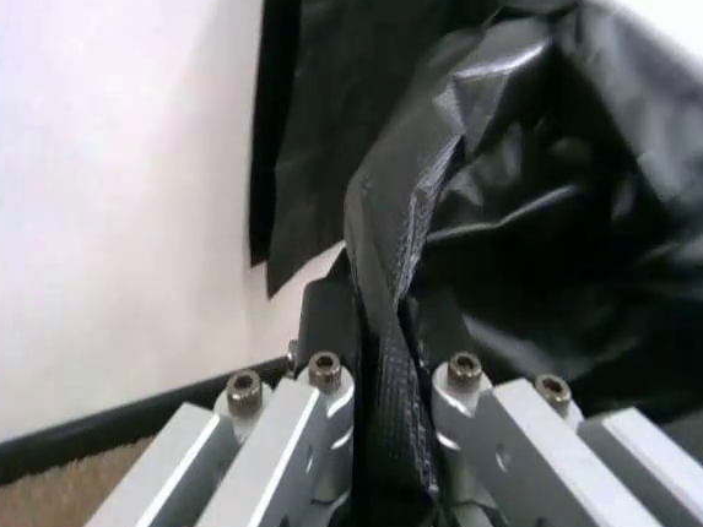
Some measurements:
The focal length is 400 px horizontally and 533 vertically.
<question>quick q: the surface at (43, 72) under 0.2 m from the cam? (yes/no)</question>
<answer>no</answer>
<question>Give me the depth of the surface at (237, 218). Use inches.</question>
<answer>The surface at (237, 218) sits about 15.6 in away.</answer>
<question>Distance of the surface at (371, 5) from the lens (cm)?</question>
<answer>Looks like 32.5 cm.</answer>
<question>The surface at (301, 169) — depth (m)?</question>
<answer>0.353 m.</answer>
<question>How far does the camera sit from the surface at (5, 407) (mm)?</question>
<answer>About 368 mm.</answer>
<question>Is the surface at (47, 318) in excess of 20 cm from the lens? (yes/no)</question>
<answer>yes</answer>
